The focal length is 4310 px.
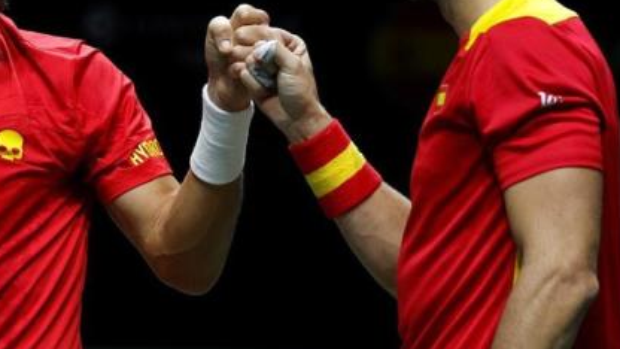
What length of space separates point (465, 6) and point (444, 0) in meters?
0.10

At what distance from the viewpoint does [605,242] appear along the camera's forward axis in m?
6.41

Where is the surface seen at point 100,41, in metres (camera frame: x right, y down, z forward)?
(-0.85, -0.54, 17.50)

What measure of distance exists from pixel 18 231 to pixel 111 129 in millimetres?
344

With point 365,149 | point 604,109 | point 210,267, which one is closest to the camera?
point 604,109

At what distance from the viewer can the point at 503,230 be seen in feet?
20.8

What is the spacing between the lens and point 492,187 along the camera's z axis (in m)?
6.38

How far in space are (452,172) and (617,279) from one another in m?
0.30

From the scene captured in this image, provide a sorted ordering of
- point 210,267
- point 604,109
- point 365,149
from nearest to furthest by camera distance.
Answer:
point 604,109 → point 210,267 → point 365,149

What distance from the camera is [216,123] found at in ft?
23.7

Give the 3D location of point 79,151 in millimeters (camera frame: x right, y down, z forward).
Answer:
(-397, -40, 7425)

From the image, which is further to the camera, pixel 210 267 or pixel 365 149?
pixel 365 149

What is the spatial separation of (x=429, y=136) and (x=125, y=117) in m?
1.09

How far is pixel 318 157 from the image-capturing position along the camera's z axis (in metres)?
7.61

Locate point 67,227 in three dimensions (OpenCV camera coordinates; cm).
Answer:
(-42, 9, 741)

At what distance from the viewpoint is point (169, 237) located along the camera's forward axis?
737cm

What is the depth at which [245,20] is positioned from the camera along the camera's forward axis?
7293 millimetres

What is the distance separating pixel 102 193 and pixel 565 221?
64.8 inches

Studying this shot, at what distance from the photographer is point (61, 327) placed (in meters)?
7.27

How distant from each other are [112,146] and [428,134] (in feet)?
3.37

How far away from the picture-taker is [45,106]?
7.41 meters

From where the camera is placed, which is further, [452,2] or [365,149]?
[365,149]
